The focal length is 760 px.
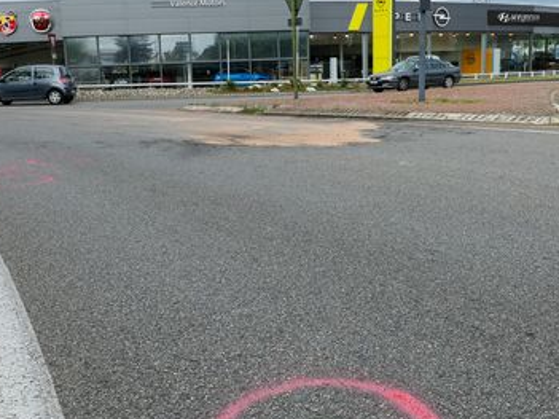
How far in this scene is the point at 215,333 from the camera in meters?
3.97

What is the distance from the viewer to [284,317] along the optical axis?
4.15 metres

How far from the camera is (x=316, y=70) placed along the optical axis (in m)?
52.0

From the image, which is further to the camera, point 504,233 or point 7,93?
point 7,93

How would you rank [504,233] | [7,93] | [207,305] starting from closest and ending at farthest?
[207,305] → [504,233] → [7,93]

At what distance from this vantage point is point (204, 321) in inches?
164

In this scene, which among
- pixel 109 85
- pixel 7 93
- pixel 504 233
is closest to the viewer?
pixel 504 233

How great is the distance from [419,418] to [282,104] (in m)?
21.3

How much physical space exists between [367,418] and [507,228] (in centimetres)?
349

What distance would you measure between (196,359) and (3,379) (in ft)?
2.78

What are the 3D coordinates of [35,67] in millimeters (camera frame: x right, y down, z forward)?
(-9798, -5726, 31968)

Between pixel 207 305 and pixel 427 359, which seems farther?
pixel 207 305

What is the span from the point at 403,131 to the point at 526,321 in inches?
445

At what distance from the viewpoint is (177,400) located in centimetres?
322

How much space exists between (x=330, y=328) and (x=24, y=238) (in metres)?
3.51

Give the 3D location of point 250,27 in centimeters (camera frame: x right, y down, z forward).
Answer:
(-179, -1160, 4920)

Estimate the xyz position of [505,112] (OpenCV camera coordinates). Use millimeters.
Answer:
(5313, -2291, 17523)

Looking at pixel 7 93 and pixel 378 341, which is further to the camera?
pixel 7 93

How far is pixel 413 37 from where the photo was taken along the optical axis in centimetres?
5831

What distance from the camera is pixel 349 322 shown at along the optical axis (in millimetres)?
4035

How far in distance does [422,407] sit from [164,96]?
122ft

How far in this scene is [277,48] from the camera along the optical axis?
4987 centimetres

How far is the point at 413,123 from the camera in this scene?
1691 cm
